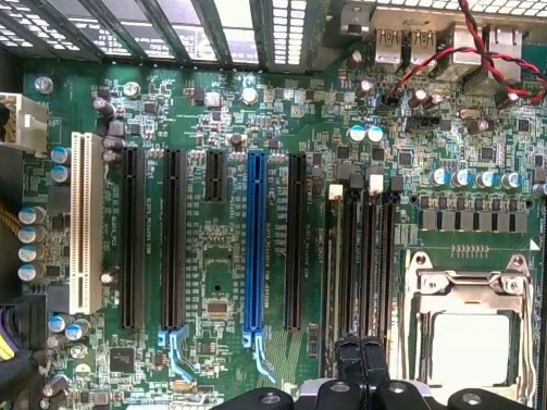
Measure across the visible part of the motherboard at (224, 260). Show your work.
True size ≈ 26.8 cm
Edges: (27, 267), (542, 249)
Apparent size = sqrt((542 - 27)^2 + (267 - 249)^2) = 515 px
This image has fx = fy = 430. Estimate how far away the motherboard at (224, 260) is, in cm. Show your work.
Depth = focal length * true size / apparent size = 430 * 26.8 / 515 = 22.4 cm
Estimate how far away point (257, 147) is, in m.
0.22
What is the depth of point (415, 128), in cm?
22.5
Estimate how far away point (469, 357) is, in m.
0.23
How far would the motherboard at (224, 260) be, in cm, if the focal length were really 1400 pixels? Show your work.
Depth = focal length * true size / apparent size = 1400 * 26.8 / 515 = 72.9 cm
